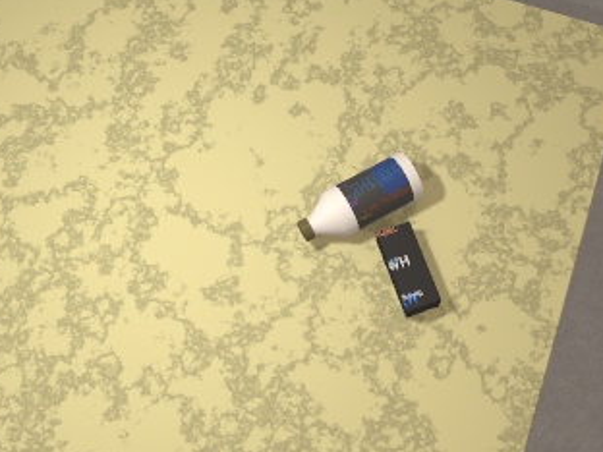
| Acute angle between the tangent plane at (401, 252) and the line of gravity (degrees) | 90 |
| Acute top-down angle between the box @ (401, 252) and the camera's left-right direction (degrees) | 72 |
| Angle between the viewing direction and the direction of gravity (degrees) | 21 |
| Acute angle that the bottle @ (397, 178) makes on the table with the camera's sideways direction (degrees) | 28 |
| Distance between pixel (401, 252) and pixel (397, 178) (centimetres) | 10 |
